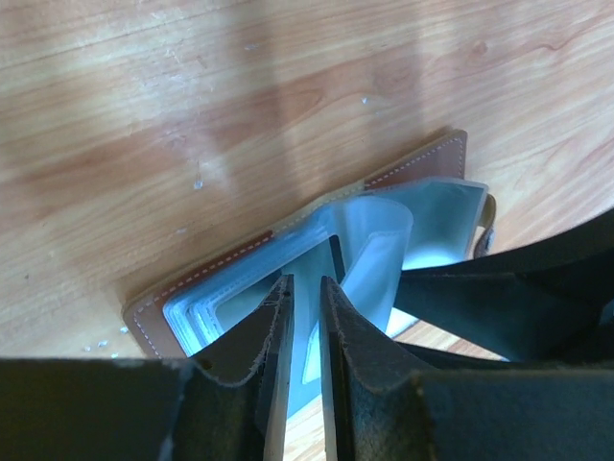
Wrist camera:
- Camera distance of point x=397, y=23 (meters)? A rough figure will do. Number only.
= 0.15
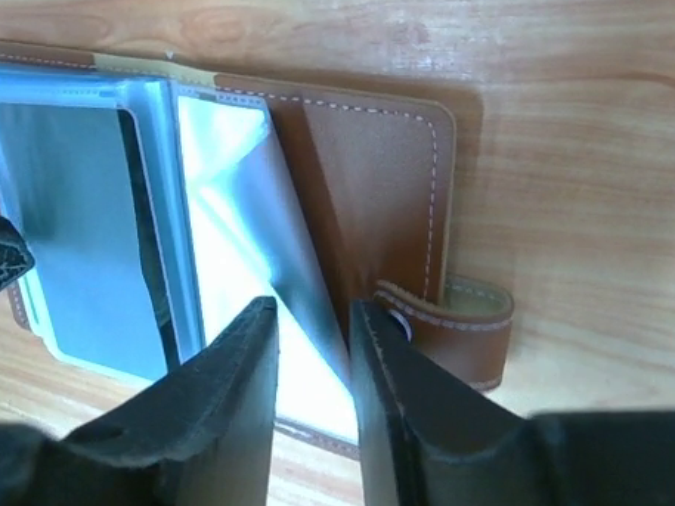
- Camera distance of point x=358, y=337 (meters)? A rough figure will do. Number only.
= 0.14
